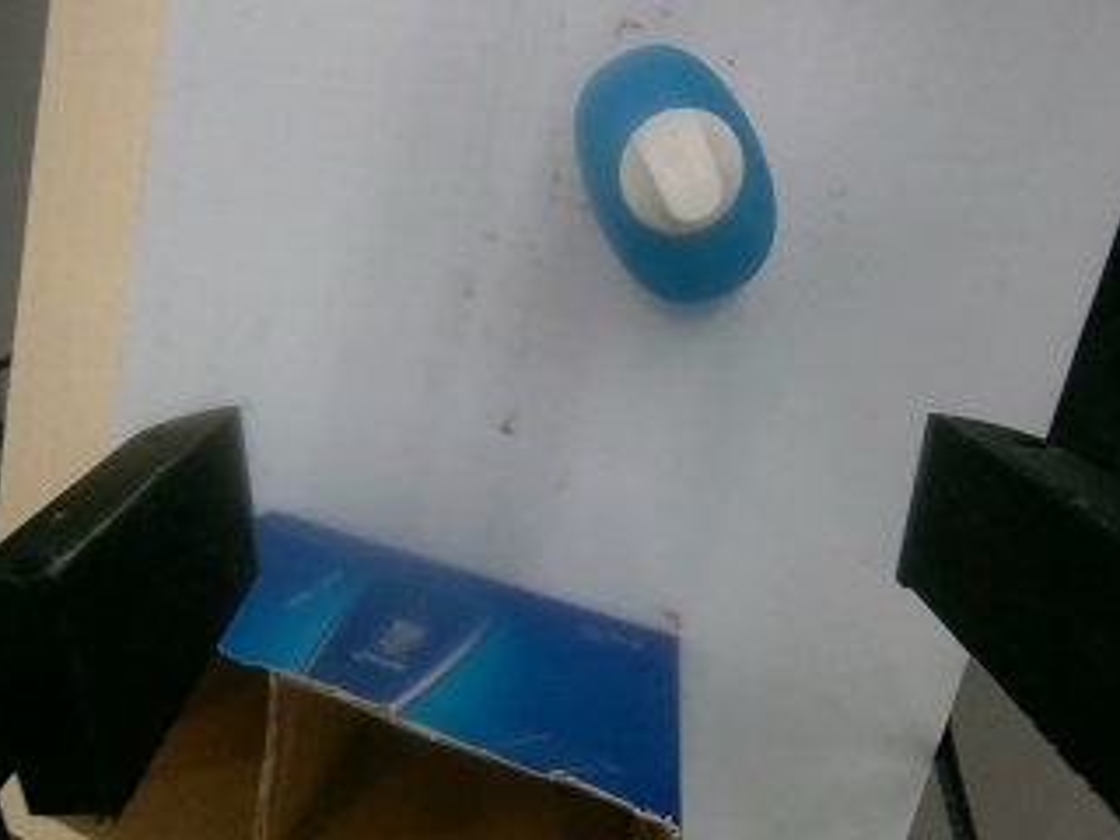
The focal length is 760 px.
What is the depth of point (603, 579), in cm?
41.6
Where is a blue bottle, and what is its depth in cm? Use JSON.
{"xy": [673, 166], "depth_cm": 19.6}
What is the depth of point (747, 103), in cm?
37.3
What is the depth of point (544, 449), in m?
0.414
